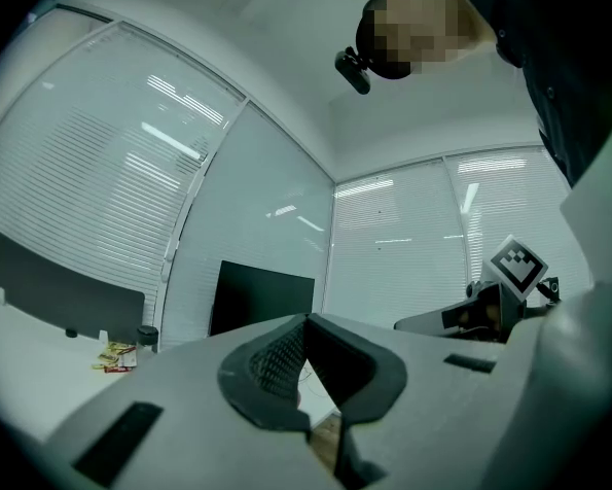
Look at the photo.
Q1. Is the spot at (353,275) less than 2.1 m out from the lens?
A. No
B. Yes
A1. B

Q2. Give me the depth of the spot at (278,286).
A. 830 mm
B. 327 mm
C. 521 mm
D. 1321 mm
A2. A

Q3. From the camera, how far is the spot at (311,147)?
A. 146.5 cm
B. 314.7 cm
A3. A

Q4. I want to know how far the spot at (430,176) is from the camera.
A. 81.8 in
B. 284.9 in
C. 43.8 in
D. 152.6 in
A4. C

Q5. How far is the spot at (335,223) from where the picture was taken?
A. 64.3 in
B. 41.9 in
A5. A

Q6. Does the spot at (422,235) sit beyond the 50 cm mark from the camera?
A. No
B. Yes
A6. B

